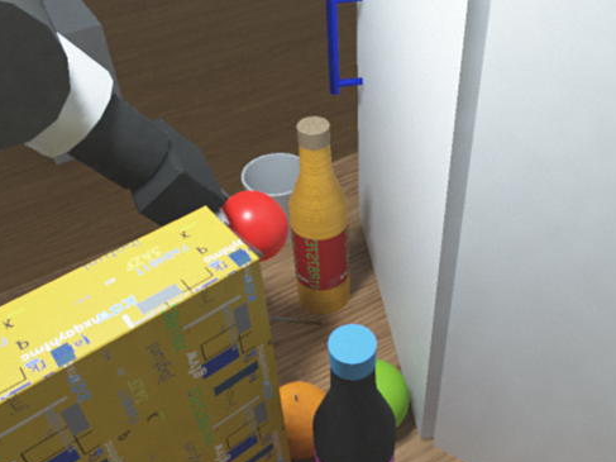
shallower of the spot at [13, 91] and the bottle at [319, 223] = spot at [13, 91]
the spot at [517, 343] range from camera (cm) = 44.1
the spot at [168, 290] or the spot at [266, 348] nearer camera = spot at [168, 290]
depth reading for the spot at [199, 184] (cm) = 44.3
